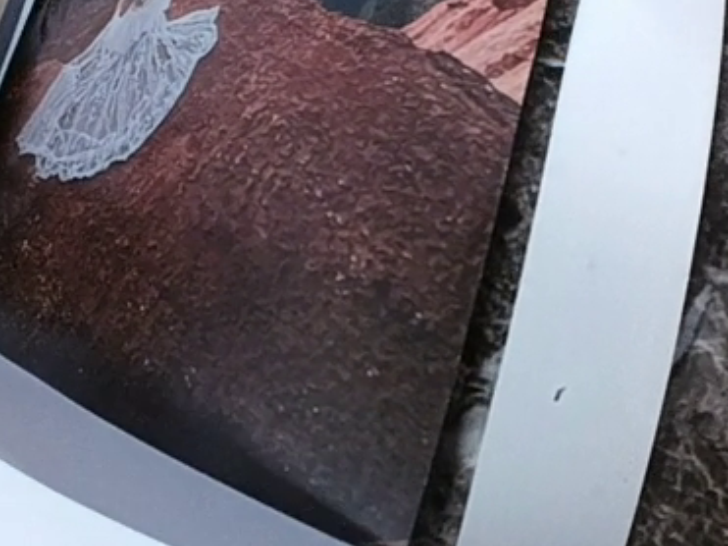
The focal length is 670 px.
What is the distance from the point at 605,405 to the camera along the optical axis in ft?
0.323

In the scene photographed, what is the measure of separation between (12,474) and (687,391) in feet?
0.632

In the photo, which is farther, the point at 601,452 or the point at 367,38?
the point at 367,38

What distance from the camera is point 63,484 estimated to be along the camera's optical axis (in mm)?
169

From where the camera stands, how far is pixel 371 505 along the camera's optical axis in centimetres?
11.4

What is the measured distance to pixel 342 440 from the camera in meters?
0.121

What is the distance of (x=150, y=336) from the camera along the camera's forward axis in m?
0.158

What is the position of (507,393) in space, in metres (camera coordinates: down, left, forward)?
(0.020, -0.024, 0.108)

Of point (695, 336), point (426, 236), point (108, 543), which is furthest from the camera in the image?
point (108, 543)

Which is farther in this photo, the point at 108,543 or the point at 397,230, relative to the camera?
the point at 108,543

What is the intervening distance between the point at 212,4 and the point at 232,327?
3.79 inches

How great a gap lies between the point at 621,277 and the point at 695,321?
0.046 ft

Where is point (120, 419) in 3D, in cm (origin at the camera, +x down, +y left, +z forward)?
(3.6, 6.2, 15.9)

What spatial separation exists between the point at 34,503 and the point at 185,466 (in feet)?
0.239

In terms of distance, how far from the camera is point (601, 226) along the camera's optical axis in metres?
0.105

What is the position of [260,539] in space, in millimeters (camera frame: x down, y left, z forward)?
(53, 21, 126)

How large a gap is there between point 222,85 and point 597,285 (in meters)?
0.108

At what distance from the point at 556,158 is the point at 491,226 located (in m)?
0.017

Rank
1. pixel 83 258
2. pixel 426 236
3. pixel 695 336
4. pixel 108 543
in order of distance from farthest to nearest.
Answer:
pixel 83 258
pixel 108 543
pixel 426 236
pixel 695 336

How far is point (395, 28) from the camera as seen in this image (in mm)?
137

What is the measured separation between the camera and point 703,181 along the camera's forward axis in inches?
3.85

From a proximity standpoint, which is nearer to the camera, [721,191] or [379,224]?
[721,191]

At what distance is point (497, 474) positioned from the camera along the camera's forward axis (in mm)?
106
